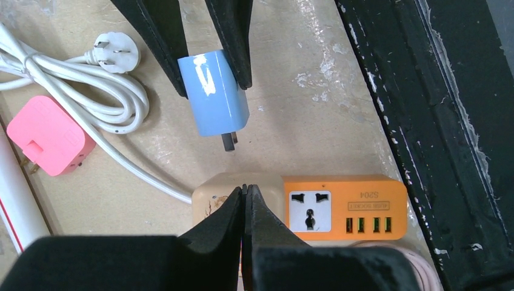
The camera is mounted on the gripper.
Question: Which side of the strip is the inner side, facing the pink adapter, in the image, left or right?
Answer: Left.

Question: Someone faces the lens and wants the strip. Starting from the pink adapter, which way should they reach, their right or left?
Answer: Left.

